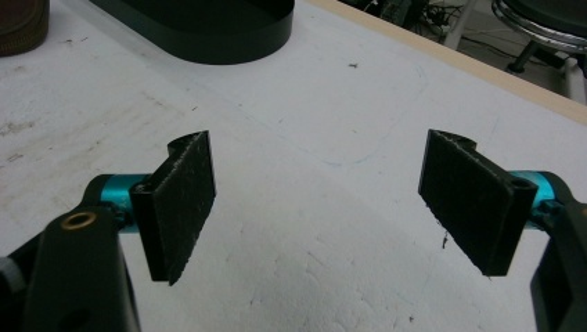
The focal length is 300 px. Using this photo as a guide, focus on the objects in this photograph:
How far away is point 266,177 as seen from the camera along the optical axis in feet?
0.684

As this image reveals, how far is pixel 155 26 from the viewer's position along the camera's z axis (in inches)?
10.73

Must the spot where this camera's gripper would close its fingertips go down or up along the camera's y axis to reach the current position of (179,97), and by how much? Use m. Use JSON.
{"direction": "up", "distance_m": 0.063}

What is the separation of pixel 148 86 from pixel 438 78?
0.894 ft

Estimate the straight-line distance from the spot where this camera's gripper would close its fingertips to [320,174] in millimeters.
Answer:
102

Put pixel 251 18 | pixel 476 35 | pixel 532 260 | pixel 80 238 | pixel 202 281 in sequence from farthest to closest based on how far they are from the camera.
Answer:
1. pixel 476 35
2. pixel 251 18
3. pixel 532 260
4. pixel 202 281
5. pixel 80 238

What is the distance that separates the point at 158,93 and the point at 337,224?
0.182 metres

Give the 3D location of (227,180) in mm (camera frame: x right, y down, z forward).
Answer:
(-44, 10, 204)

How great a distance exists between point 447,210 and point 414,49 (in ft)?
0.941

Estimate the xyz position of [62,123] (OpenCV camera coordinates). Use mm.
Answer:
(-172, -31, 223)

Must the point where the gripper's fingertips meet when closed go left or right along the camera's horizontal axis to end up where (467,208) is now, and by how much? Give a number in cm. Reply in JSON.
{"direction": "right", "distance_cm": 4.2}

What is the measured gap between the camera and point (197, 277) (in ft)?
0.538

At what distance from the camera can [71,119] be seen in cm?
22.6

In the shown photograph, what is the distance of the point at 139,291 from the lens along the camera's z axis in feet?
0.515

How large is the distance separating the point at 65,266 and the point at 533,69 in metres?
1.988

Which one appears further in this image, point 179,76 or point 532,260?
point 179,76

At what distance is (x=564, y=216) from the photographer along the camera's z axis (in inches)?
2.76

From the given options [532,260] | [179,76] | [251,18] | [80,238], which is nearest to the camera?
[80,238]

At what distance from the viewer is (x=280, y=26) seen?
11.27 inches

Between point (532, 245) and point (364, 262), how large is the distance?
0.114 m

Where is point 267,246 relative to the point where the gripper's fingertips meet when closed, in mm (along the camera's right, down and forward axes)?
(-24, 42, 66)

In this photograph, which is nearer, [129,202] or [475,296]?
[129,202]

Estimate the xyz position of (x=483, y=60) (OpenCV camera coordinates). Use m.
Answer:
(0.977, -0.541, 1.529)

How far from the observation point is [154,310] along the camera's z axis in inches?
6.00

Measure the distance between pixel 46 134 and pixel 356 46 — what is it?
0.289 meters

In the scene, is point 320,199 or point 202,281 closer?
point 202,281

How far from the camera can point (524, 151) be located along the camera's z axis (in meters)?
0.246
